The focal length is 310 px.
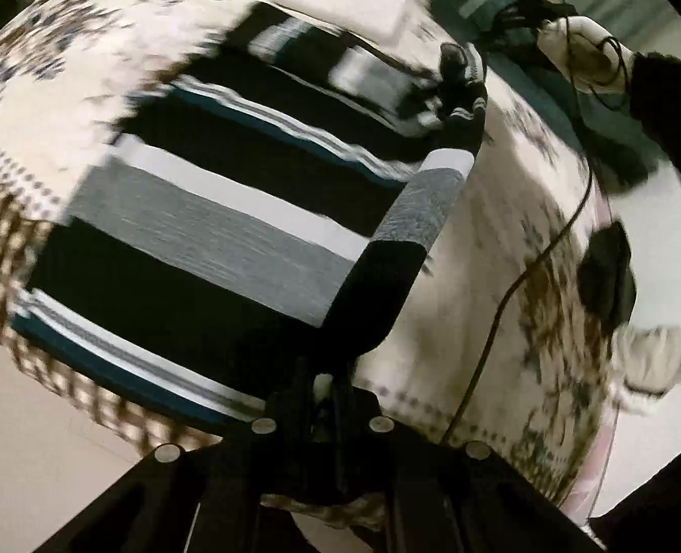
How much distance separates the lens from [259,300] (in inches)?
10.43

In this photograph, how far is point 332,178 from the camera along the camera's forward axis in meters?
0.328

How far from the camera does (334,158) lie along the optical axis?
0.337m

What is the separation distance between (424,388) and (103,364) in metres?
0.314

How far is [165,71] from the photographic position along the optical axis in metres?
0.298

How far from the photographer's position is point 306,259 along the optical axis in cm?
29.1

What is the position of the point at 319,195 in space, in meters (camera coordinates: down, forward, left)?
(-0.084, 0.315, 0.021)

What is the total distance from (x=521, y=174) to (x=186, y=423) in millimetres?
638

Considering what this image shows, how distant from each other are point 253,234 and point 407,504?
259 mm

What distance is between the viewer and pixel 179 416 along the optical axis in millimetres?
211

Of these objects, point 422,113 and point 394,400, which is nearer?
point 394,400

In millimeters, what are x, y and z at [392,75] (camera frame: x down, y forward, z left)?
(-327, 432, -91)

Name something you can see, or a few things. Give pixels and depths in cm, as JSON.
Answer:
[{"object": "bed", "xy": [509, 222], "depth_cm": 44.8}]

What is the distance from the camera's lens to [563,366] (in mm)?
435

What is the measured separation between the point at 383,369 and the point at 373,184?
0.667 ft

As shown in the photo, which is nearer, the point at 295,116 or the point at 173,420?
the point at 173,420

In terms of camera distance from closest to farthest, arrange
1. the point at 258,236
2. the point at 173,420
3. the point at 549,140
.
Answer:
the point at 173,420
the point at 258,236
the point at 549,140

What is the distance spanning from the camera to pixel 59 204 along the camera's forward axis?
0.214 metres
